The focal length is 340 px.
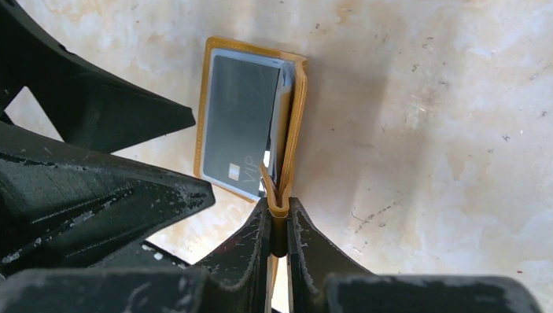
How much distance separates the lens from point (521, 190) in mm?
156

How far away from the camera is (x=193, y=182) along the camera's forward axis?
5.93 inches

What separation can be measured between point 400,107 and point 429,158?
0.031 m

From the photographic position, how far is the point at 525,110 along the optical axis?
0.491 ft

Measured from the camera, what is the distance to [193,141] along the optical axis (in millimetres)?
264

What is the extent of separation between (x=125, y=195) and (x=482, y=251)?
0.569ft

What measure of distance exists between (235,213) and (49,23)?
0.273 metres

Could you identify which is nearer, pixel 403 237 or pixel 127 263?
pixel 403 237

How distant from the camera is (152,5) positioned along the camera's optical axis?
26.3 centimetres

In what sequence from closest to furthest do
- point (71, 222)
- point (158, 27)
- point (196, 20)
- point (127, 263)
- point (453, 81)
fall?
1. point (71, 222)
2. point (453, 81)
3. point (196, 20)
4. point (158, 27)
5. point (127, 263)

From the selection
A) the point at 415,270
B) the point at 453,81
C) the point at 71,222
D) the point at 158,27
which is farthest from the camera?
the point at 158,27

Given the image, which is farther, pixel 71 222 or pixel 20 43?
pixel 20 43

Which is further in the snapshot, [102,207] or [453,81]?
[453,81]

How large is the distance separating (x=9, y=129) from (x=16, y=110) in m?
0.365

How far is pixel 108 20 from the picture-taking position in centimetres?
29.3

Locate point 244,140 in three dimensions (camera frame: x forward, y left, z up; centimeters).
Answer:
(22.8, 2.1, 1.1)

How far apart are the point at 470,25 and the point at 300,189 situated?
13.0 centimetres

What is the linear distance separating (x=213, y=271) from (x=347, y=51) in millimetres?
153

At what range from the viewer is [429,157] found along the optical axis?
176 mm

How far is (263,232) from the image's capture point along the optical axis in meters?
0.101

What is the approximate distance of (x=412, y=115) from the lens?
17.7 centimetres

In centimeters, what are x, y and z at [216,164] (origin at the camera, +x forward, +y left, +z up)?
(24.4, 4.2, -0.6)

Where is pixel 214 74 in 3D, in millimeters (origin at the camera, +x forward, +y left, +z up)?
(233, 42, 56)
